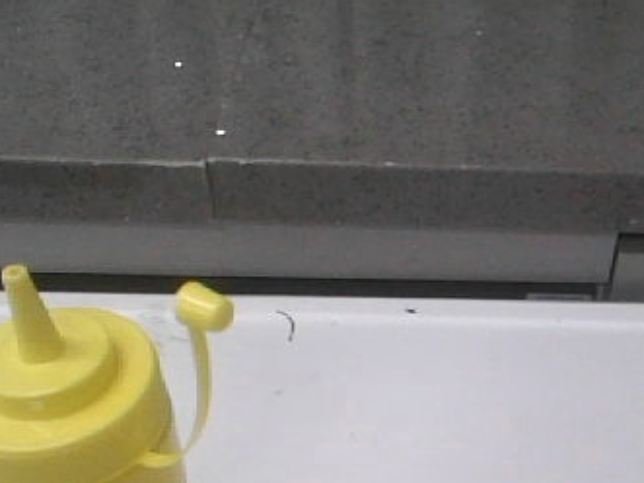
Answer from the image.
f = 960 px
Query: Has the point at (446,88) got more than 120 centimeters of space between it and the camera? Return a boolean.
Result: False
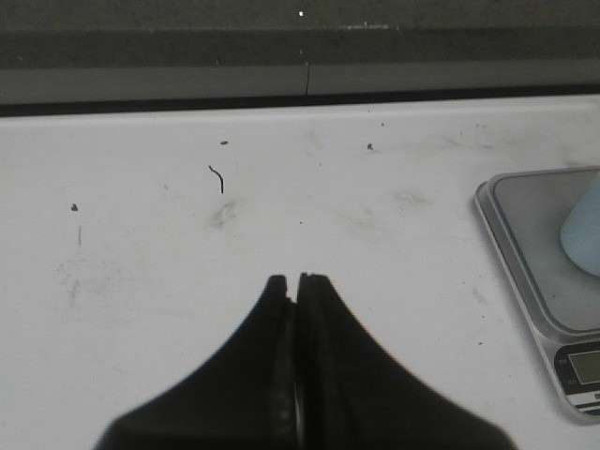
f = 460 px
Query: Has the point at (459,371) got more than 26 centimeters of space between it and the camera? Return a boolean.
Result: True
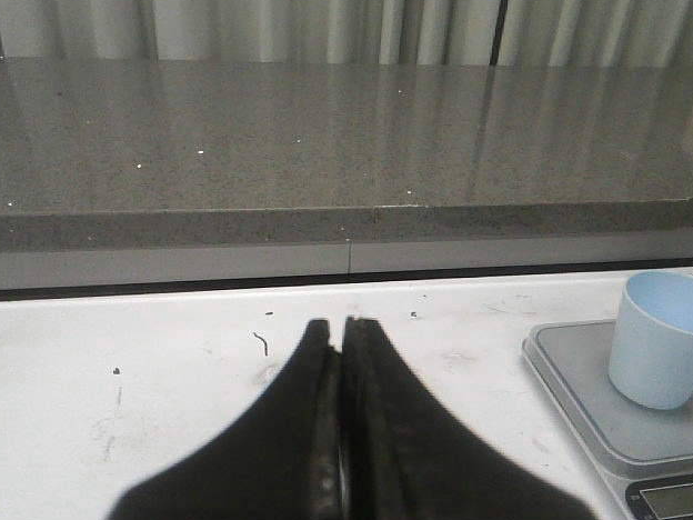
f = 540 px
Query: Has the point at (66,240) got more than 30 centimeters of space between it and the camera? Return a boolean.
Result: True
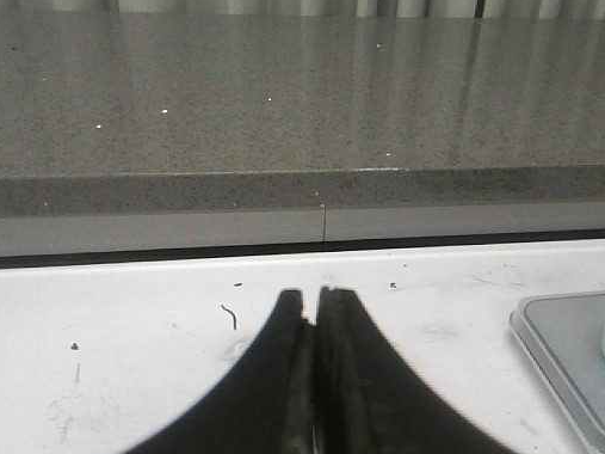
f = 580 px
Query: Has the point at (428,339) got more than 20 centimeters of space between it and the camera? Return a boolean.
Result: True
